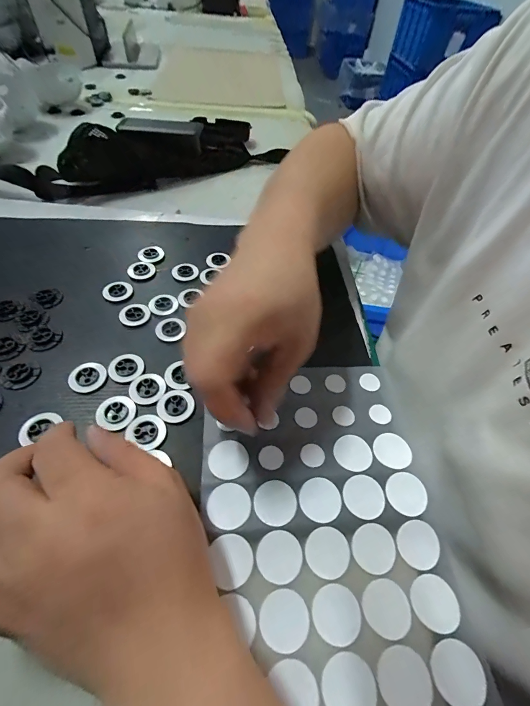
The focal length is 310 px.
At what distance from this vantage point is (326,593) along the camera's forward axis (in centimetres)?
18.8

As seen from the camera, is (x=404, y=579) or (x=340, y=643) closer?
(x=340, y=643)

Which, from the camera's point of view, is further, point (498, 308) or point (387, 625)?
point (498, 308)

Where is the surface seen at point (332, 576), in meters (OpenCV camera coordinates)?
(0.042, 0.138, 0.193)

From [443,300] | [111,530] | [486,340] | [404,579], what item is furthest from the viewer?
[443,300]

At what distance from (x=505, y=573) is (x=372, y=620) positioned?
8.6 centimetres

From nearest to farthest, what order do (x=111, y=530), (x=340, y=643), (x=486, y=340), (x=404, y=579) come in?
(x=111, y=530), (x=340, y=643), (x=404, y=579), (x=486, y=340)

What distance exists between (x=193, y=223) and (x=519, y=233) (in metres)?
0.347

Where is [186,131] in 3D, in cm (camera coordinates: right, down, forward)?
(-12.3, -34.9, 49.4)

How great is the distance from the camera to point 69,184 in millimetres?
431

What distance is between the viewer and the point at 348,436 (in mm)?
244

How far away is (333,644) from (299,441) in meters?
0.116

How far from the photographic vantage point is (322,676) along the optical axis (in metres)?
0.167

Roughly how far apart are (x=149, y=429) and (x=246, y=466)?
0.253 ft

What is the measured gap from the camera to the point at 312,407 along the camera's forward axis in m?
0.258

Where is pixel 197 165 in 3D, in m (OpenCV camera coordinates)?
(-0.112, -0.311, 0.519)

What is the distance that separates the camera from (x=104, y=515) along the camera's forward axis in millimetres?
142

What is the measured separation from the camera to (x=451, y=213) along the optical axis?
9.91 inches

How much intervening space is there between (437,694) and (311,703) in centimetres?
6.8

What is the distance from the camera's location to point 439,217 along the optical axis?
0.858 feet

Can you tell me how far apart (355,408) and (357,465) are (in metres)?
0.048

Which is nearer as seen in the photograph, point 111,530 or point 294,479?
point 111,530

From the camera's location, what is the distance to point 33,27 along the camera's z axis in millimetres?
833
